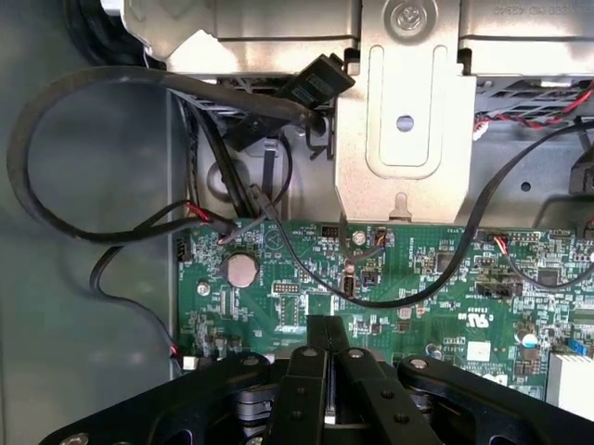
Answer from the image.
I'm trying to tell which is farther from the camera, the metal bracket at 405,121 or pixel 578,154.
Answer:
pixel 578,154
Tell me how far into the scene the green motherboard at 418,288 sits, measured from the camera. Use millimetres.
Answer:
220 millimeters
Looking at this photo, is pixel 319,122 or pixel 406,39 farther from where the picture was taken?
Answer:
pixel 319,122
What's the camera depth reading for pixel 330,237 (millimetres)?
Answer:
222 millimeters
